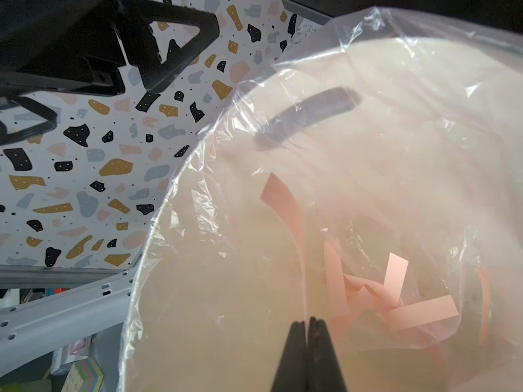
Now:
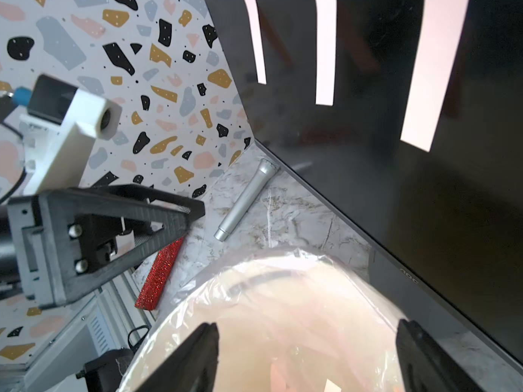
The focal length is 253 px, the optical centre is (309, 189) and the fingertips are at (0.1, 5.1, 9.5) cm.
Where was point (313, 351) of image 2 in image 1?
[371, 223]
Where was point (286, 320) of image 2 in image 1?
[336, 178]
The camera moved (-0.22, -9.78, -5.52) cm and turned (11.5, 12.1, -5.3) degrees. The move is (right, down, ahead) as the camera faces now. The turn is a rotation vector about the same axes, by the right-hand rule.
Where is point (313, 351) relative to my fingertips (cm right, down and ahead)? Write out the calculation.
In image 1: (371, 223)
Lens distortion: small, but non-square pixels can throw off triangulation
Estimated depth ≈ 31.7 cm
Right of the camera ≈ 0.5 cm
Down from the camera ≈ 18.9 cm
From the fingertips = (right, down, depth) - fingertips = (0.5, 18.9, 31.7) - (0.1, 5.1, 9.5) = (0.4, 13.8, 22.2) cm
Is that point where the fingertips would close? no
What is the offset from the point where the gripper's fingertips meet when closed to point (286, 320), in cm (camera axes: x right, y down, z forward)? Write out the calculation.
In image 1: (336, 178)
Lens distortion: small, but non-square pixels can throw off triangulation
Estimated depth ≈ 28.3 cm
Right of the camera ≈ -2.6 cm
Down from the camera ≈ 13.7 cm
From the fingertips = (right, down, depth) - fingertips = (-2.6, 13.7, 28.3) - (0.1, 5.1, 9.5) = (-2.7, 8.6, 18.8) cm
Is that point where the fingertips would close? no
